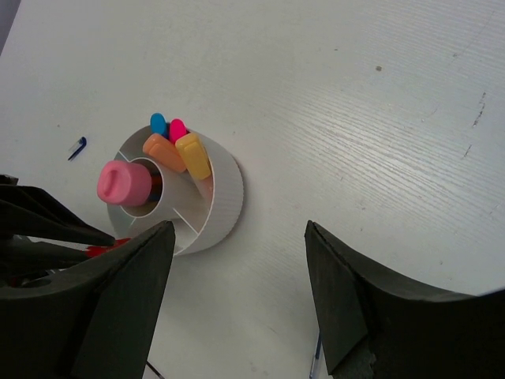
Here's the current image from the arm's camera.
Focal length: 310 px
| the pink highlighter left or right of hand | Left |
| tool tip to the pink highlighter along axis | 0.10m |
